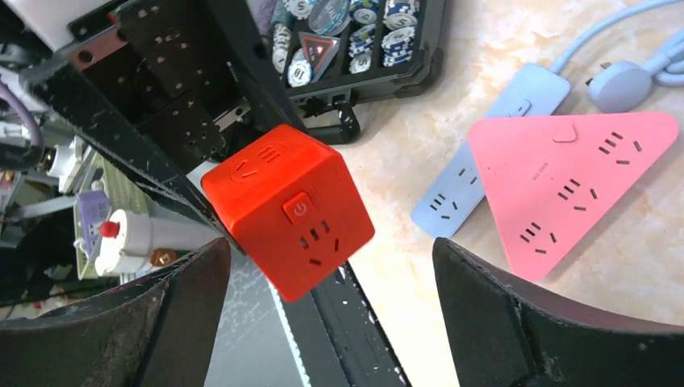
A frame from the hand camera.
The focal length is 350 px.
If the wrist camera rolled 180 degrees about its lens axis, on which side of the pale blue strip at [466, 176] would the cube at [290, 210] appear, right or left?
[a] left
[b] right
b
If the image were flipped top to bottom before planning, on which side, right or left, would the pale blue strip at [466, 176] appear?
[a] right
[b] left
a
If a text caption were centered exactly between the cube at [290, 210] and the pink triangular power strip at [573, 185], on which side of the caption would the cube at [290, 210] be: right or left?
[a] right
[b] left
b
